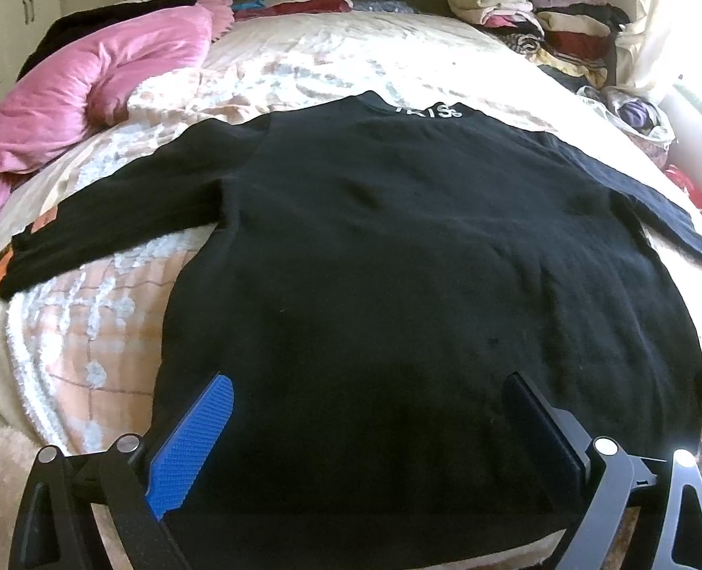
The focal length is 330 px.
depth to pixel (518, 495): 13.0 cm
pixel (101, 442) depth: 14.3 cm
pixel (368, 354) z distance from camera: 17.1 cm
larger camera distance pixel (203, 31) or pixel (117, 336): Pixel (203, 31)
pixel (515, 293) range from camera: 20.0 cm
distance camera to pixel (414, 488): 13.6 cm
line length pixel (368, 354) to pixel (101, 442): 17.8 cm
